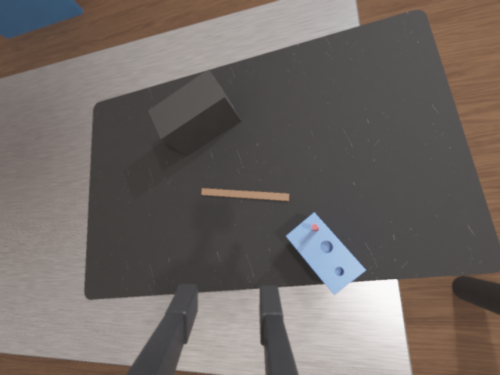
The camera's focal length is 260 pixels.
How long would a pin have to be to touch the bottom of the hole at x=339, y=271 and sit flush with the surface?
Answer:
About 0.8 cm.
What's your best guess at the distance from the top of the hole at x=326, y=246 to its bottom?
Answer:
About 0.9 cm.
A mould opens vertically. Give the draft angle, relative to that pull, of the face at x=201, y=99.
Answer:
About 90°.
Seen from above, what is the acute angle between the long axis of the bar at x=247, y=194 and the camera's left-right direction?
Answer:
About 7°.
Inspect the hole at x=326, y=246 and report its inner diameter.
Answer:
About 1.2 cm.
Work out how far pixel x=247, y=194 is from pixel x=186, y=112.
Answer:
About 13.7 cm.
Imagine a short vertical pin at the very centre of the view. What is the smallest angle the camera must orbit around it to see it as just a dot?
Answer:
About 20°.
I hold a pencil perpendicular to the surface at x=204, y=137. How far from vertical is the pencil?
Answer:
About 90°.
